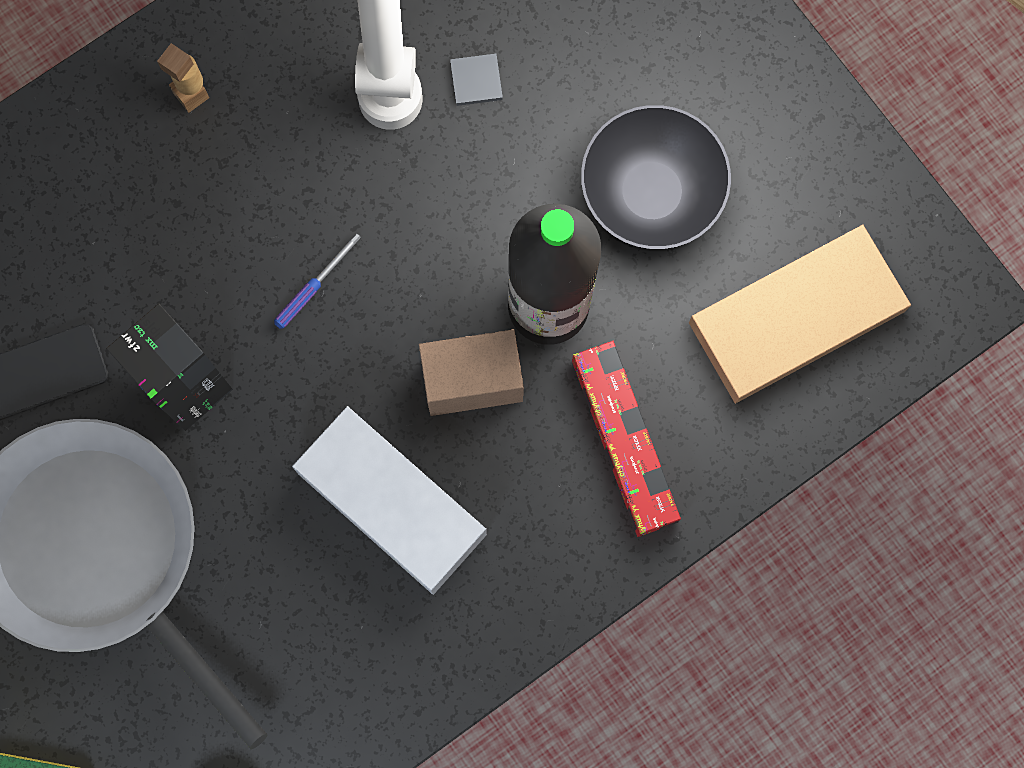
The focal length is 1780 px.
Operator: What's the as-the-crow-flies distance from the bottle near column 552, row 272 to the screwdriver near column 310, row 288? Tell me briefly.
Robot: I get 0.35 metres.
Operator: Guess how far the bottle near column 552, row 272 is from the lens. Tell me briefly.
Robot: About 1.66 metres.
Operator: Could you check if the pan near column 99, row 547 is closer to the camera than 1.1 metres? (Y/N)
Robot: N.
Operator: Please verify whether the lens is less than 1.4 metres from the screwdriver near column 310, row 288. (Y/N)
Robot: N.
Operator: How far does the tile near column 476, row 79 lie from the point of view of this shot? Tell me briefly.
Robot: Looks like 1.95 metres.
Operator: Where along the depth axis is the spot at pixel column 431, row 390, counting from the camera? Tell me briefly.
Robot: It's roughly 1.81 metres from the lens.
